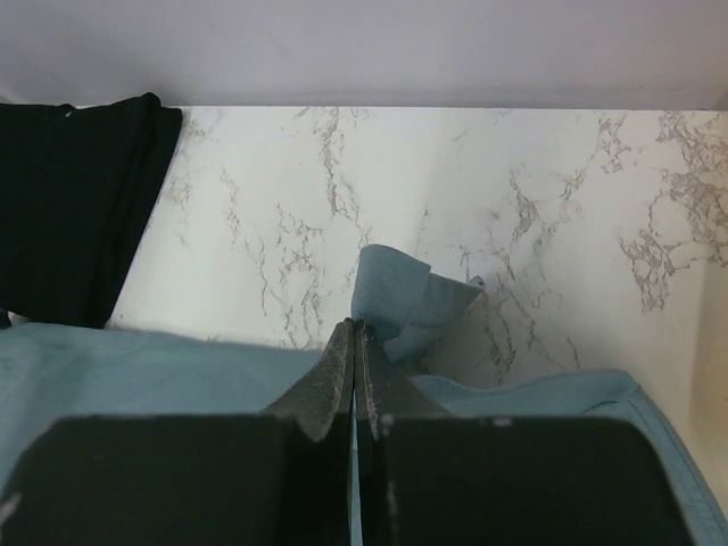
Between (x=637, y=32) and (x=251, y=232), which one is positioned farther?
(x=251, y=232)

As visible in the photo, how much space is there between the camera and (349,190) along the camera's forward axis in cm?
36.2

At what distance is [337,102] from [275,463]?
0.399 m

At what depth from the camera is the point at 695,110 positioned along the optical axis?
0.290 meters

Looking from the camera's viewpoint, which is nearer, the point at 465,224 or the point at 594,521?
the point at 594,521

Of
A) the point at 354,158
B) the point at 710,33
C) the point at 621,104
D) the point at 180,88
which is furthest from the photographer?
the point at 180,88

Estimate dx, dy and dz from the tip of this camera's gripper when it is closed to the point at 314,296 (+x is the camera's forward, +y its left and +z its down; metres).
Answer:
(0.195, 0.035, -0.004)

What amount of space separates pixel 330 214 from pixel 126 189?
213 mm

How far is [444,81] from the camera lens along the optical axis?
33.9 cm

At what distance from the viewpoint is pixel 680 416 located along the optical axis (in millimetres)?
242

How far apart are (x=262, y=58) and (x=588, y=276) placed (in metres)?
0.303

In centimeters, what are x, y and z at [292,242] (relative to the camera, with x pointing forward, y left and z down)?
(36.6, 5.7, -2.6)

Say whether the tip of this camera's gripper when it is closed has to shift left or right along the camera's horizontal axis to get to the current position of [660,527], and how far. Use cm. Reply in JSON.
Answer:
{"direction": "right", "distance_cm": 2.2}

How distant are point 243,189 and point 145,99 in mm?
154

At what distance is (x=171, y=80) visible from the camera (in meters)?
0.433

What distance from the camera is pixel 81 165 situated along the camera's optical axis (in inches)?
17.68

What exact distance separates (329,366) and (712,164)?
297 mm

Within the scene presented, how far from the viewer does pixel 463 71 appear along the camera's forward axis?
32.3 centimetres

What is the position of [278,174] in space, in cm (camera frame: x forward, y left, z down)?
(39.3, 7.4, -8.8)

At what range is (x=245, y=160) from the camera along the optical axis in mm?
411

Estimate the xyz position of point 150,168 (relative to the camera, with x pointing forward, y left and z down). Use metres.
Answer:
(0.436, 0.209, -0.104)

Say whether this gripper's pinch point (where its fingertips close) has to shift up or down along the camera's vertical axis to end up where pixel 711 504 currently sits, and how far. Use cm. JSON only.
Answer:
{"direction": "down", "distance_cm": 9.2}

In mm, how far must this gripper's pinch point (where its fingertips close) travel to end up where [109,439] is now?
117

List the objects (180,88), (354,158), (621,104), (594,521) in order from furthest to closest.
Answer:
(180,88), (354,158), (621,104), (594,521)

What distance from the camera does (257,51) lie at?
1.185 feet

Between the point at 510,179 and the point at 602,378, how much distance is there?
146 mm

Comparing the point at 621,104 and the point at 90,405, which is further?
the point at 90,405
